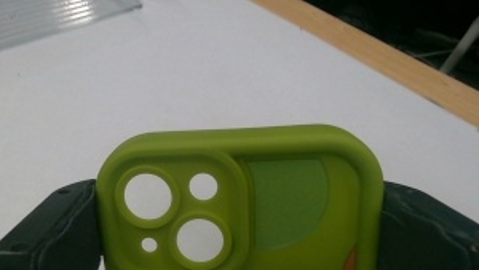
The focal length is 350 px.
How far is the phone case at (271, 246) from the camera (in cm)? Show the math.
True span ≈ 6.8 cm
Opposite edges: (104, 246), (376, 246)
Span in pixels = 376 - 104 = 272 px
Distance = focal length * true span / span in pixels = 350 * 6.8 / 272 = 8.8 cm
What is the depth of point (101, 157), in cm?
24.8
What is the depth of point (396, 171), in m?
0.263
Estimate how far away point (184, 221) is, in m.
0.087
